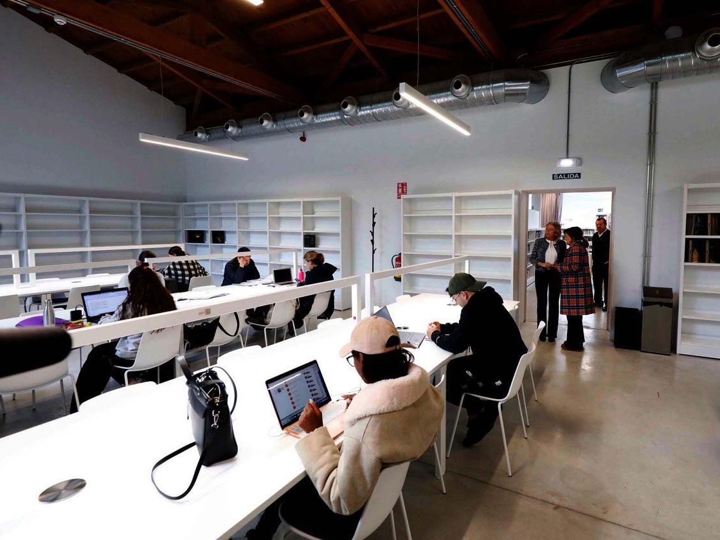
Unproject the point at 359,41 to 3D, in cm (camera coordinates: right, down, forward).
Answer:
(0, -304, 575)

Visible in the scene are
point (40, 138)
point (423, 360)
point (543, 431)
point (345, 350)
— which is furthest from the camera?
point (40, 138)

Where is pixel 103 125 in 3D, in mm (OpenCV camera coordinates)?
(-5028, -2837, 8499)

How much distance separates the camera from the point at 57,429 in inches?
70.5

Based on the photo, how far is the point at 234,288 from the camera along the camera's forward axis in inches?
209

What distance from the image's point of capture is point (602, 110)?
5400mm

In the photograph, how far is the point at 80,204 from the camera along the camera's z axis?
8.23m

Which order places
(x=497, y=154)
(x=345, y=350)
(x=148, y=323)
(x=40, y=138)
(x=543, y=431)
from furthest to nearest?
(x=40, y=138) → (x=497, y=154) → (x=543, y=431) → (x=345, y=350) → (x=148, y=323)

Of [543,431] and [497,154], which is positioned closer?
[543,431]

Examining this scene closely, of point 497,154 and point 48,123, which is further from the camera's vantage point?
point 48,123

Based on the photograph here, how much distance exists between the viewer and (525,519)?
7.54ft

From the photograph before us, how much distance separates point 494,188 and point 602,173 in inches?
54.5

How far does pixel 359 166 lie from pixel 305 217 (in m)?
1.35

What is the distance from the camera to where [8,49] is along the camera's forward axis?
716 cm

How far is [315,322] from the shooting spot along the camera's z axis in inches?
249

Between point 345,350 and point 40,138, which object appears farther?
point 40,138

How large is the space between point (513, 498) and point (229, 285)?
14.1 feet

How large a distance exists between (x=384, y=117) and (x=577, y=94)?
8.41 feet

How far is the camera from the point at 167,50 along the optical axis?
5162mm

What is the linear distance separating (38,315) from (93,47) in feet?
20.6

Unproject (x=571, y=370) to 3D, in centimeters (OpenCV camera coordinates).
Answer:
(216, 103, 440)

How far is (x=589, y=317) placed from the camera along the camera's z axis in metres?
6.71

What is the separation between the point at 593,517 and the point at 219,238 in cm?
836
